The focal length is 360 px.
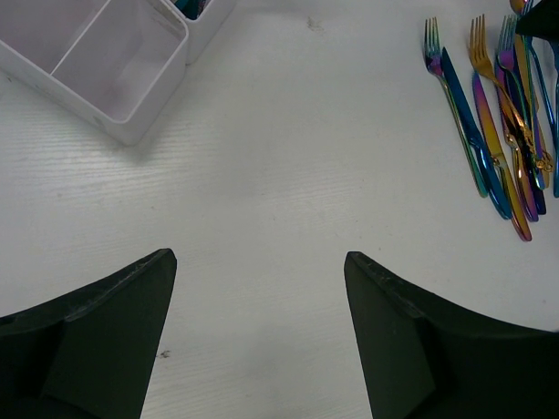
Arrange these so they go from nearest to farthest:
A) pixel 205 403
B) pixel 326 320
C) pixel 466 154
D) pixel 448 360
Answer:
pixel 448 360 → pixel 205 403 → pixel 326 320 → pixel 466 154

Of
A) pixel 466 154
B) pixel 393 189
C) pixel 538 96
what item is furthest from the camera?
pixel 538 96

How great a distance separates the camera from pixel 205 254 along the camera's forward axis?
12.77 inches

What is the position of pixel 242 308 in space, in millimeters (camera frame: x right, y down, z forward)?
(-35, 92, 329)

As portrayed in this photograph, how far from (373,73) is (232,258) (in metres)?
0.249

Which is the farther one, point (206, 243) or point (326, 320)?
point (326, 320)

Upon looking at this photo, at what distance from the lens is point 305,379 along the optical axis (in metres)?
0.339

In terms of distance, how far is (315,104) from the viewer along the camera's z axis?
14.48 inches

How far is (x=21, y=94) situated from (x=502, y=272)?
51.9cm

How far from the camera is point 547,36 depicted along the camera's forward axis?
1.102 ft

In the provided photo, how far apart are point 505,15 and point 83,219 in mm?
535

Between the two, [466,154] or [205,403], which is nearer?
[205,403]

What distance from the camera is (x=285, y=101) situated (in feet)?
1.179

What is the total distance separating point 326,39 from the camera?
0.378 metres

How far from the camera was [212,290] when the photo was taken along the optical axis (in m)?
0.323

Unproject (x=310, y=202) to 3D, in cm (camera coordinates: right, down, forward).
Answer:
(3.1, -0.7, 35.7)

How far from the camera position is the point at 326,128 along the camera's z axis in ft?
1.210

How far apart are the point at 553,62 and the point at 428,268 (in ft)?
1.069

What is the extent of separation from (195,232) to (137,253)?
2.10 inches

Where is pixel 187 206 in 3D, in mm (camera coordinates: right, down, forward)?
(-84, -3, 324)

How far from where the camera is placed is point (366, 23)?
39.3cm

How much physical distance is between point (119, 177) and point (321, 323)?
9.19 inches

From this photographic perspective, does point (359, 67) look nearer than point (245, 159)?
No
